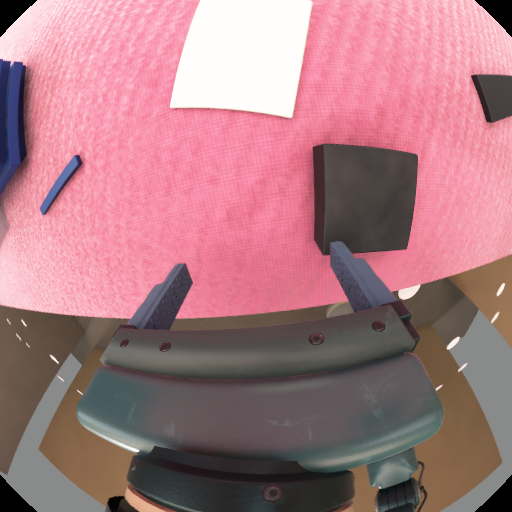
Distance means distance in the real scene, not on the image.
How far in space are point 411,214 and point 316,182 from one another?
0.303 ft

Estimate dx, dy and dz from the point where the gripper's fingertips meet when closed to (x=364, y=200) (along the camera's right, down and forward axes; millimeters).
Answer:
(84, -50, -13)

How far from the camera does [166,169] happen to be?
0.167 m

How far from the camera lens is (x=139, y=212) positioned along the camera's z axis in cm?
18.7

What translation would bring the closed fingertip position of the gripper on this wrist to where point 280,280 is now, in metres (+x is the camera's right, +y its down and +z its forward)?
(0.026, 0.020, 0.064)

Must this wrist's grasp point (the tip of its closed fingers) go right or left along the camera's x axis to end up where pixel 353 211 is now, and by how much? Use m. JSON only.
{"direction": "right", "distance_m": 0.076}

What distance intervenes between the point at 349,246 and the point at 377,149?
83 mm

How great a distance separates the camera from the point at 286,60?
114 millimetres

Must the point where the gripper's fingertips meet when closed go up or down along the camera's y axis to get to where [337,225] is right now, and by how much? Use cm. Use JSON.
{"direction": "up", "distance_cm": 3.0}

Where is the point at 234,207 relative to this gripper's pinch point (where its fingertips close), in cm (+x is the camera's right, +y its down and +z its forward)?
(-2.1, -5.1, 3.0)

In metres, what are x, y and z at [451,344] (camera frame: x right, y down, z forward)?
(0.530, 0.240, 0.328)

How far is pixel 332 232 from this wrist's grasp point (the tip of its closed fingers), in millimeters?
65

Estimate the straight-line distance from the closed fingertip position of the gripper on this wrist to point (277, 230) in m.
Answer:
0.053

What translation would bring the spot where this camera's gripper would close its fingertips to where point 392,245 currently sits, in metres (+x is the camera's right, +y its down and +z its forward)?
(0.123, -0.016, 0.003)

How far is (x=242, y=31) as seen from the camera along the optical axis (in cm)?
10.0

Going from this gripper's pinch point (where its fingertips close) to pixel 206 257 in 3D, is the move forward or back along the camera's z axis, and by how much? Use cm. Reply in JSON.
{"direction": "forward", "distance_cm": 5.5}

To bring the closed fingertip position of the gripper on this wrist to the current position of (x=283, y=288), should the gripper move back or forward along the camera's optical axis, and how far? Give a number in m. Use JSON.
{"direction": "forward", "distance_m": 0.069}

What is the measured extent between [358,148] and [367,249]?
85 millimetres

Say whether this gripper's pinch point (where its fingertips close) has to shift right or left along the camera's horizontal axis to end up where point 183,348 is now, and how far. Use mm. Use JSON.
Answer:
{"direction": "left", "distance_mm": 25}

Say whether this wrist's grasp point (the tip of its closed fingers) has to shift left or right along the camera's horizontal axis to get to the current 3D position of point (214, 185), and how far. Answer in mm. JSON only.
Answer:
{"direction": "left", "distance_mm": 39}
